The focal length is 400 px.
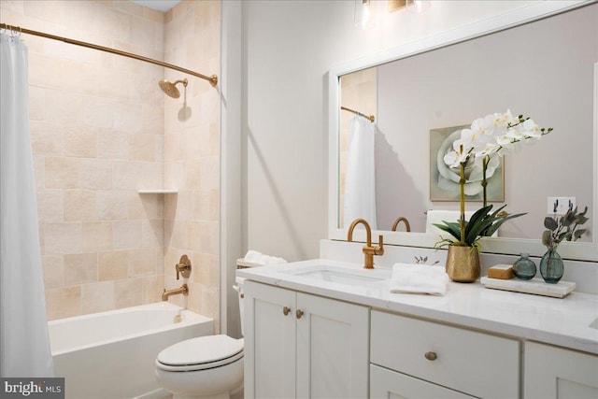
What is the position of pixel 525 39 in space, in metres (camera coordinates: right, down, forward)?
(0.81, -0.57, 1.43)

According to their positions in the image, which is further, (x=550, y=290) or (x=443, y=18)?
(x=443, y=18)

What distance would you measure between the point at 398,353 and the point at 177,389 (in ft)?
3.84

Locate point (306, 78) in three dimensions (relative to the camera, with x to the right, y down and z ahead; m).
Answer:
(0.04, -0.66, 2.21)

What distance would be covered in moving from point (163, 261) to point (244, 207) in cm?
100

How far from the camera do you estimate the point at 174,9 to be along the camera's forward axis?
10.1 feet

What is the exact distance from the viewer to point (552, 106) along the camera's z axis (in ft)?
4.50

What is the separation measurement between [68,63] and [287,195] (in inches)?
69.7

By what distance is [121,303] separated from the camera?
293cm

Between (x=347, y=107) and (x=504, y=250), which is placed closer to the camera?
(x=504, y=250)

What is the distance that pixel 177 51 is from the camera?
10.0 feet

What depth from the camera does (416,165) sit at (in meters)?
1.72

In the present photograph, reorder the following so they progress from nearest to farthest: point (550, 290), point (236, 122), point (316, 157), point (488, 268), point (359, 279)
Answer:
point (550, 290) < point (488, 268) < point (359, 279) < point (316, 157) < point (236, 122)

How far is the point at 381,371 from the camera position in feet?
3.98

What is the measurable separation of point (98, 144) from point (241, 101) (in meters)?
1.09

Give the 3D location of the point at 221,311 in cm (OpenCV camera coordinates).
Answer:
(-50, 73, 260)

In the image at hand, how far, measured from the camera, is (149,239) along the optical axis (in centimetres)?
308

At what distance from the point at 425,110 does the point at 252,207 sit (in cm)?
125

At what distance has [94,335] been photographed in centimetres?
268

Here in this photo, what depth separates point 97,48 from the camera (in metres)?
2.31

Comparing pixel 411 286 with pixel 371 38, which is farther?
pixel 371 38

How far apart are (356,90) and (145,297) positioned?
223 cm

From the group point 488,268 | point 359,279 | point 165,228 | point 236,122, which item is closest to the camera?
point 488,268
